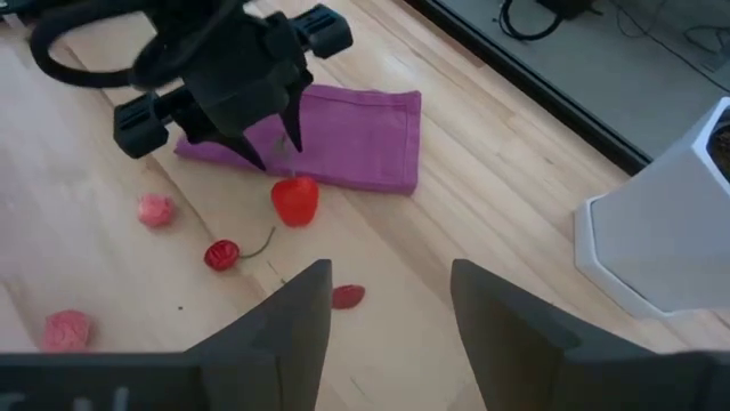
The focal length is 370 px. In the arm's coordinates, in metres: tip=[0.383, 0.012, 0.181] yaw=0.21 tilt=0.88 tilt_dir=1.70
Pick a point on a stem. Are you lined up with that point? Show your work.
Stem: pixel (261, 249)
Where the gripper would land if lowered straight down: (350, 358)
Offset right in the picture ≈ -0.077 m
Offset up in the picture ≈ 0.084 m
Picture right, in the arm's axes = (cos(yaw), sin(yaw)) = (cos(0.21), sin(0.21)) = (0.978, 0.208)
Picture up, in the arm's axes = (-sin(yaw), cos(yaw)) = (-0.208, 0.978)
Move = offset right × picture right + offset up × picture up = -0.077 × (0.978, 0.208) + 0.084 × (-0.208, 0.978) = (-0.093, 0.066) m
Target = tip + move = (0.383, 0.012) + (-0.093, 0.066) = (0.290, 0.078) m
Distance to move = √((-0.093)² + 0.066²) = 0.114 m
Lined up (within 0.02 m)? 0.114 ≥ 0.02, so no
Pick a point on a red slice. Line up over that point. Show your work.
Red slice: pixel (348, 296)
Where the gripper would land if lowered straight down: (350, 358)
Offset right in the picture ≈ -0.003 m
Offset up in the picture ≈ 0.046 m
Picture right, in the arm's axes = (cos(yaw), sin(yaw)) = (cos(0.21), sin(0.21)) = (0.978, 0.208)
Picture up, in the arm's axes = (-sin(yaw), cos(yaw)) = (-0.208, 0.978)
Move = offset right × picture right + offset up × picture up = -0.003 × (0.978, 0.208) + 0.046 × (-0.208, 0.978) = (-0.013, 0.044) m
Target = tip + move = (0.383, 0.012) + (-0.013, 0.044) = (0.370, 0.056) m
Distance to move = √((-0.013)² + 0.044²) = 0.046 m
Lined up before moving (within 0.02 m)? 0.046 ≥ 0.02, so no
